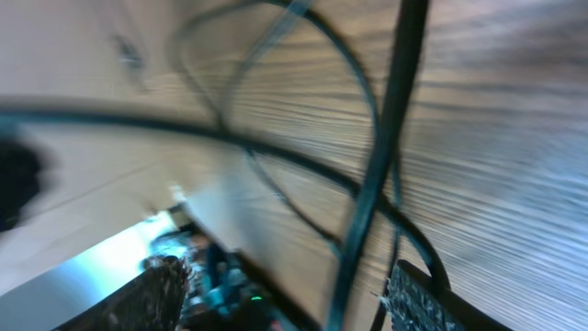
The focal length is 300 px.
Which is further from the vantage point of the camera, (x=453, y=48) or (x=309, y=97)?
(x=309, y=97)

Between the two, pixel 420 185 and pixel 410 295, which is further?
pixel 420 185

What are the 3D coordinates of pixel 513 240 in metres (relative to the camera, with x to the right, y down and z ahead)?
(0.099, 0.034, 0.132)

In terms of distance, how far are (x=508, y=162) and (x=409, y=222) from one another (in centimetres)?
7.3

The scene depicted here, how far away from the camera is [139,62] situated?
56.0 cm

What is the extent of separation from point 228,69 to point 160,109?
385 mm

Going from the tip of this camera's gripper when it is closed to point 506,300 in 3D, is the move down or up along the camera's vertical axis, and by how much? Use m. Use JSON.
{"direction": "down", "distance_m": 0.034}

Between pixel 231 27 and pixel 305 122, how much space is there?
0.102 m

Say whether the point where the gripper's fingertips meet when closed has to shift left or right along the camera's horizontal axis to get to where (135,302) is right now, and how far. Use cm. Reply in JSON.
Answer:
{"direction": "left", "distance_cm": 3.5}

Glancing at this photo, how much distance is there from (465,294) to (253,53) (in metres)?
0.216

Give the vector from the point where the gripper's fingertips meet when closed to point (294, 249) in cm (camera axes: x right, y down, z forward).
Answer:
(0.4, 6.6, 25.9)

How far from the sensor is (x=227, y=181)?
447 millimetres

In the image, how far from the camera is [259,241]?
1.493 ft

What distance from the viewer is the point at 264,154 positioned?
0.988 feet

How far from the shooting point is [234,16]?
229mm

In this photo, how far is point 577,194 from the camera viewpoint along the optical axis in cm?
10.5

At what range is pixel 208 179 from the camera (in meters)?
0.545

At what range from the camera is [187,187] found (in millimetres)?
758

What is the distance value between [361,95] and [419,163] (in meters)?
0.048

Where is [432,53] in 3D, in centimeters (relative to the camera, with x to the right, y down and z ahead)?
(5.9, -4.6, 12.3)

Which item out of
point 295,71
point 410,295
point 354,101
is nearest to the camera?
point 410,295

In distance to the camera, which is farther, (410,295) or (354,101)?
(354,101)

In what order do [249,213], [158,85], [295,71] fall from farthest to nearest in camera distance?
[158,85], [249,213], [295,71]

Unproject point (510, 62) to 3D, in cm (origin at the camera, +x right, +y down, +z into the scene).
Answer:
(7.7, -3.6, 10.3)

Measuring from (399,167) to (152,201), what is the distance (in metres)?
0.876

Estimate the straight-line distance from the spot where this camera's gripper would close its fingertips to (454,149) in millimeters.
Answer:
94

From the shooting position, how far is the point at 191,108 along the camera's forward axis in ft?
1.395
